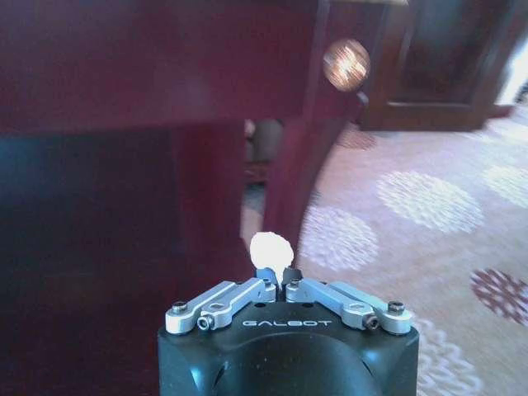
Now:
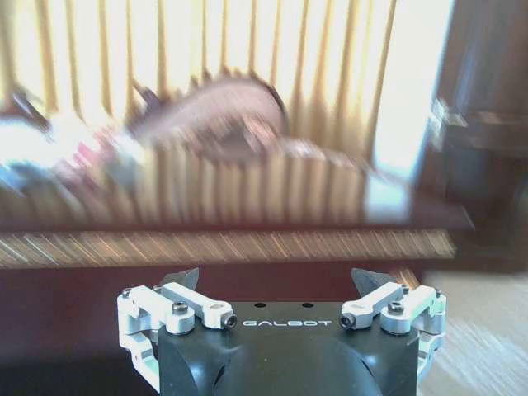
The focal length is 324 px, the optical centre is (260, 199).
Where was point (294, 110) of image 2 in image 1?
out of view
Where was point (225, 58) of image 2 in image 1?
out of view
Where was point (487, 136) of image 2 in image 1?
out of view
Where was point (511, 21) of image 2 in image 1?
out of view
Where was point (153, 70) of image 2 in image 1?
out of view
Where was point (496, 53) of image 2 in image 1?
out of view
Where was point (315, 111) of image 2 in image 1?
out of view
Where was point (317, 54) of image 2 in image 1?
out of view
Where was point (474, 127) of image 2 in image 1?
out of view
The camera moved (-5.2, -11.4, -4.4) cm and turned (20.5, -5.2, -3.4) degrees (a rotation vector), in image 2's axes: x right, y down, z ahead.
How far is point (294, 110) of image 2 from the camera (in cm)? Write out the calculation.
Match in image 1: out of view, so can't triangulate
Depth ≈ 258.4 cm
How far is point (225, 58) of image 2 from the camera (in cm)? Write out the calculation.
Match in image 1: out of view, so can't triangulate
Depth ≈ 237.2 cm
